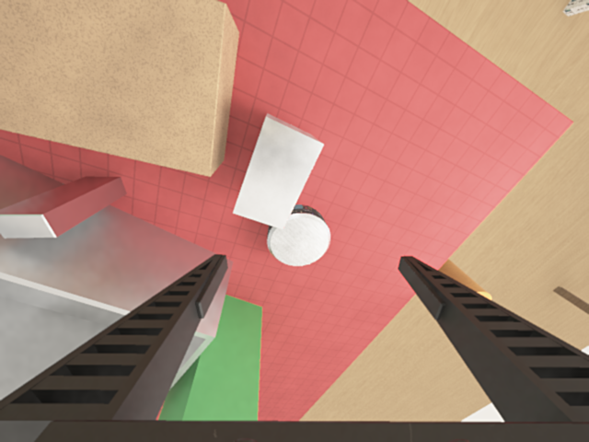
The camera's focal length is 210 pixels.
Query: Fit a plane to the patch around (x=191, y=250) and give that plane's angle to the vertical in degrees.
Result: 0
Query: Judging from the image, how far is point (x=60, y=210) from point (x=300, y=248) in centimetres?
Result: 23.4
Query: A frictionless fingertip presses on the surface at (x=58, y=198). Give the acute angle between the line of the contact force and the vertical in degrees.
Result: 90
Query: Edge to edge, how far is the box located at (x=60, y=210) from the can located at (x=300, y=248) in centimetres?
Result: 17.7
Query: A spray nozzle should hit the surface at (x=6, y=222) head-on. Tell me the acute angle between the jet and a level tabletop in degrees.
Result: 90
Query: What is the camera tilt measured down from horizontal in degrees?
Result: 60
